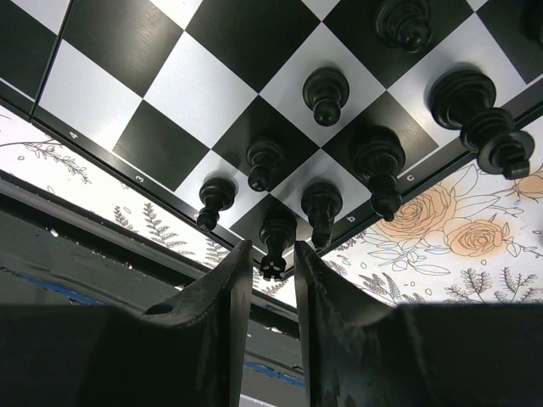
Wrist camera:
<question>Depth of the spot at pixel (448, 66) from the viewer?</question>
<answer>roughly 10.6 cm</answer>
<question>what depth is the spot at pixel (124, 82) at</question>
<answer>roughly 12.2 cm</answer>
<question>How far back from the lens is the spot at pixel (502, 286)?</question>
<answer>roughly 19.5 cm</answer>
